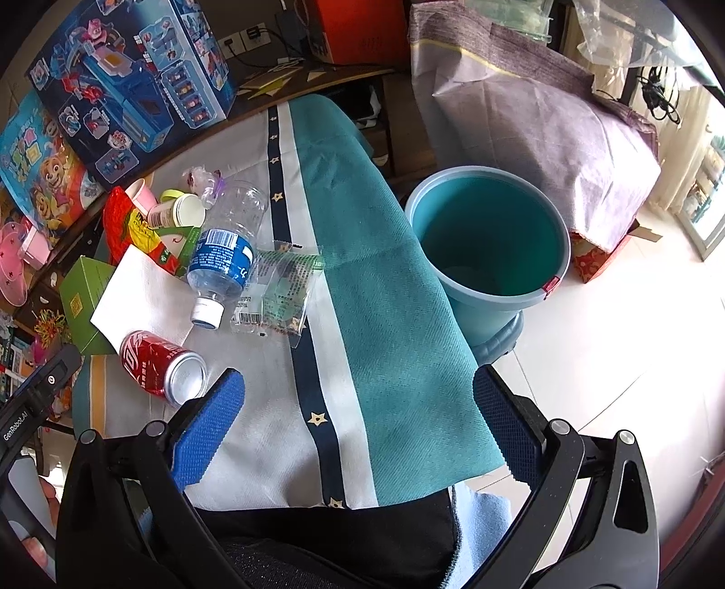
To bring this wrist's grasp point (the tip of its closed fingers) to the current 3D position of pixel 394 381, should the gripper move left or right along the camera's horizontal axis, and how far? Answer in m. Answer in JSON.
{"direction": "right", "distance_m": 0.027}

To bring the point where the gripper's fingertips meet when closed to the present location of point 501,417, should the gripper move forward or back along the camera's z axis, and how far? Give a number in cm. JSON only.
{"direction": "back", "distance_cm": 4.9}

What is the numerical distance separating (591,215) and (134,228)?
0.69m

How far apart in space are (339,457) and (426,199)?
35.0 centimetres

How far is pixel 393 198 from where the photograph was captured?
304mm

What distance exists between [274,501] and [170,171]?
0.62 metres

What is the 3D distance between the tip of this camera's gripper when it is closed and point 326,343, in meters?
0.11

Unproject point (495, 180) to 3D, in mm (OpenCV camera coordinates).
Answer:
(211, -172, 369)

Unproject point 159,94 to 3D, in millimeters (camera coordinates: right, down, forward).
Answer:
(-418, -414, 357)

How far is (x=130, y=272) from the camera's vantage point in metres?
0.25

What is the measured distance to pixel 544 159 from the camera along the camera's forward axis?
0.33 m

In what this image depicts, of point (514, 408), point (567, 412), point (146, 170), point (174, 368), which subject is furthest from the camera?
point (567, 412)

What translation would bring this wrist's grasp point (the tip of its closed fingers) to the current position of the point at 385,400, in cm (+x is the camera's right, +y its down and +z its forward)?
(2.0, 4.9, 7.9)

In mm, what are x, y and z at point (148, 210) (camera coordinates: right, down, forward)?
(-320, -123, 322)

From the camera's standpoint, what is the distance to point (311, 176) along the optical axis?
0.34m

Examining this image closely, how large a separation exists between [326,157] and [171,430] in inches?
14.58

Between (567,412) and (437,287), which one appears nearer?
(437,287)

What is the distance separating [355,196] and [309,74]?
0.49 meters

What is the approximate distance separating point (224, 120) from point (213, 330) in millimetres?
500

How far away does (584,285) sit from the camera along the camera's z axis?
2.202 feet

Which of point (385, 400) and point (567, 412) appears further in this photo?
point (567, 412)

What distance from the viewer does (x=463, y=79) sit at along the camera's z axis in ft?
1.39

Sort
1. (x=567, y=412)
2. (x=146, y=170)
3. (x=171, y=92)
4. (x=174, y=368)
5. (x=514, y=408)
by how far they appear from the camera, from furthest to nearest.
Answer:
(x=567, y=412) → (x=146, y=170) → (x=171, y=92) → (x=174, y=368) → (x=514, y=408)

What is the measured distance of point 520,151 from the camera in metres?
0.35

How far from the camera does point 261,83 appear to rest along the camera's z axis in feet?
1.84

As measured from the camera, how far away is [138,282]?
0.835 feet

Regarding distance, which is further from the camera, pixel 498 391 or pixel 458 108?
pixel 458 108
